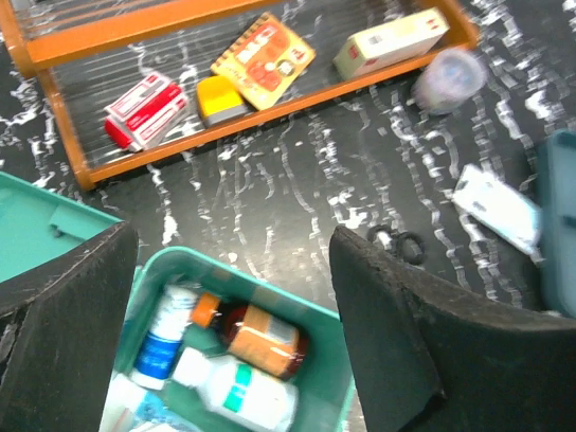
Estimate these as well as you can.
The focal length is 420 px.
How far should the jaws open to grab the white bottle at pixel (155, 358)? A rough figure will do. Answer: 29 millimeters, roughly.
I'm curious how wide the brown bottle at pixel (261, 339) is. A rough figure will do. Answer: That'd be about 43 millimeters.
What's the minimum gripper opening that fits around the orange notebook at pixel (268, 56)? A rough figure will do. Answer: The orange notebook at pixel (268, 56): about 79 millimeters.
Estimate the actual length of the brown bottle at pixel (261, 339). A rough figure will do. Answer: Around 99 millimeters long.
If you measured the white bottle at pixel (155, 358) with a tape, what would you get along its longest side? A rough figure will do. Answer: Approximately 85 millimeters.
What's the camera's distance to the brown bottle at pixel (261, 339)? A rough figure will do. Answer: I'd estimate 342 millimeters.
The white bottle at pixel (155, 358) — depth? A rough figure will do. Answer: 339 millimeters, roughly.
